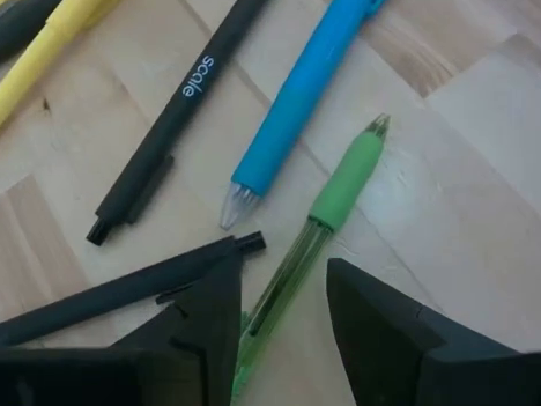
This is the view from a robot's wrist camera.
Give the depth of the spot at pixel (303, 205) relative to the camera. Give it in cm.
13.3 centimetres.
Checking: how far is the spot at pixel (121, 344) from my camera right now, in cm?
6.0 centimetres.
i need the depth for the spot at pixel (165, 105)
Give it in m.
0.151 metres.
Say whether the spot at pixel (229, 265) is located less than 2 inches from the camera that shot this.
No.
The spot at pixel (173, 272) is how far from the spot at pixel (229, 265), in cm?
3.6 centimetres.
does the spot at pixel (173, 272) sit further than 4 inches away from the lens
Yes.
